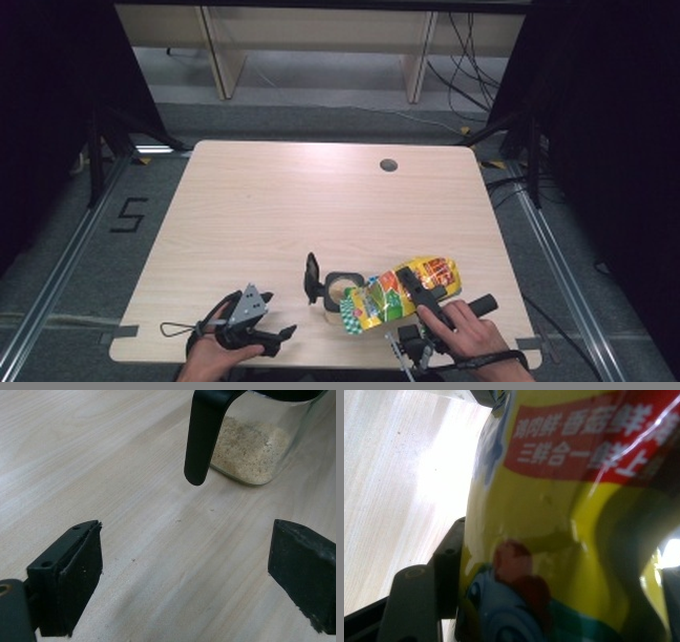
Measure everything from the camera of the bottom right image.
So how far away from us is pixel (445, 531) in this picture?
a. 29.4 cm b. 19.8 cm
a
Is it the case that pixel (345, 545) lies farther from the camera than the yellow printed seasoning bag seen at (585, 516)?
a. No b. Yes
b
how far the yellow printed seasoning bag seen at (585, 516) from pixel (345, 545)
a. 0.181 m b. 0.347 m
a
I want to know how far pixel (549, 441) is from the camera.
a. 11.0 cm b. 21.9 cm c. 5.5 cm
c
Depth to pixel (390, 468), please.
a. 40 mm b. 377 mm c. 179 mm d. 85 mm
c
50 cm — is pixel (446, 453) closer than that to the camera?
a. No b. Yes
b
